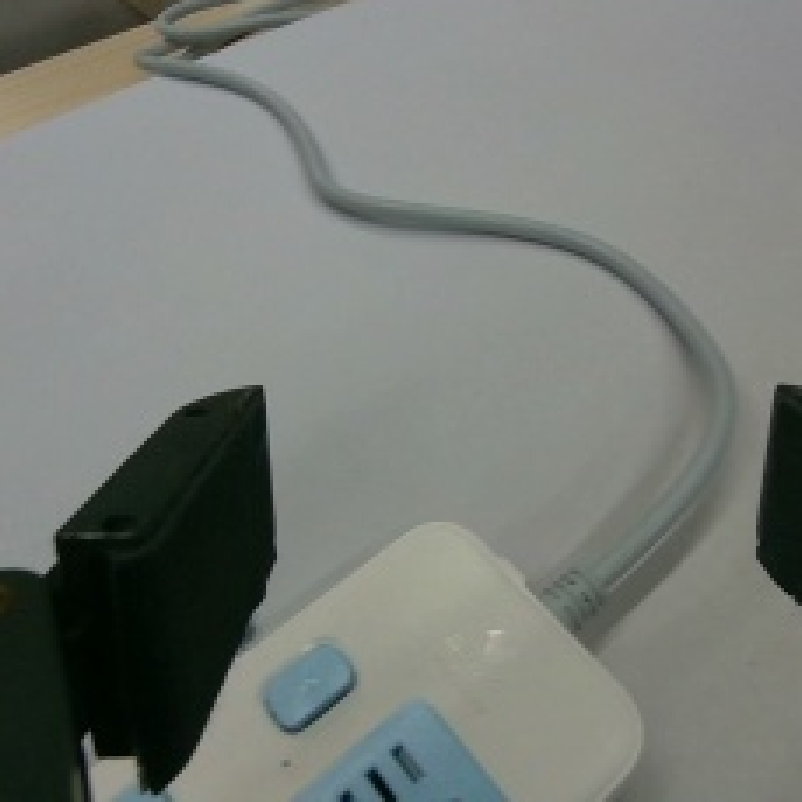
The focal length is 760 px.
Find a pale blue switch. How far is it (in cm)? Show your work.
Position in the image: (306, 684)
Opposite edges: (269, 717), (346, 656)
Span in pixels = √((346 − 269)² + (717 − 656)²) = 98 px
True span ≈ 1.9 cm
Distance from the camera = focal length × true span ÷ span in pixels = 760 × 1.9 ÷ 98 = 14.7 cm
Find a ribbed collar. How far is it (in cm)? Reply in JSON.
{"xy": [576, 590], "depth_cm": 18.3}
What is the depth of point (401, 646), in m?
0.165
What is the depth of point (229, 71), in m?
0.369
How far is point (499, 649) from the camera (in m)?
0.165
